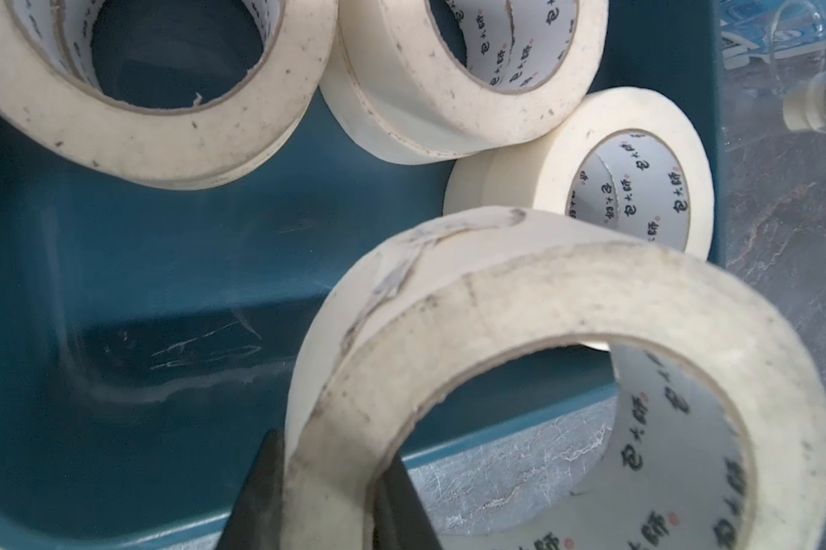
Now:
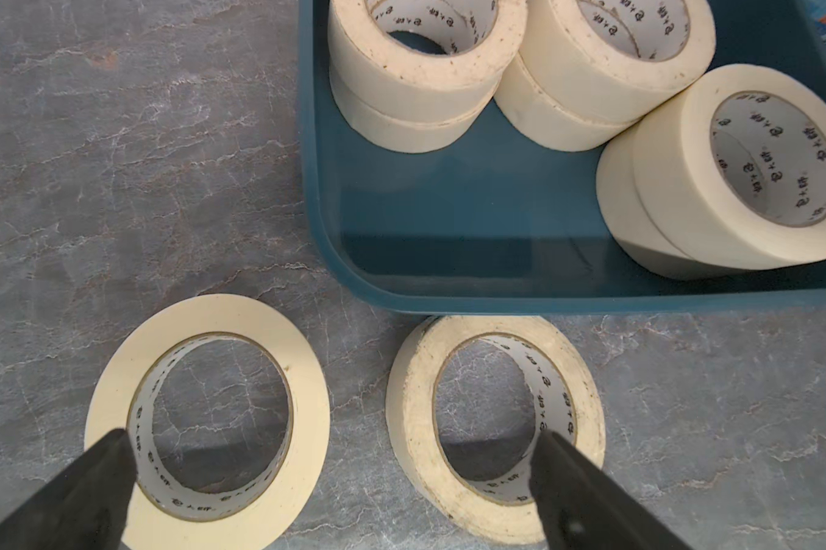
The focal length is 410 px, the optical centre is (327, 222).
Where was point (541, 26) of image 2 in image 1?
[363, 28]
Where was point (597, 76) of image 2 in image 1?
[438, 118]
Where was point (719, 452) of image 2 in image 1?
[517, 472]
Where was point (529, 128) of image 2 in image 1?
[363, 141]
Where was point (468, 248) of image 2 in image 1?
[274, 318]
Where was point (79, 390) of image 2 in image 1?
out of view
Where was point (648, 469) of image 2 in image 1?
[451, 506]
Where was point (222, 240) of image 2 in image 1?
out of view
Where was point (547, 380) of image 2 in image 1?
hidden
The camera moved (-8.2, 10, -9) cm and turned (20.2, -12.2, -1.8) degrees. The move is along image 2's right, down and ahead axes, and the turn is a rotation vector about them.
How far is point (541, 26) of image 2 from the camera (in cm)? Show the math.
Same point in image 1: (363, 28)
Lens distortion: small, but non-square pixels can throw off triangulation
Depth ~ 25.2 cm
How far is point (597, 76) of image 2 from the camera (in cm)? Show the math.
Same point in image 1: (438, 118)
Lens distortion: small, but non-square pixels can throw off triangulation
Depth ~ 24.1 cm
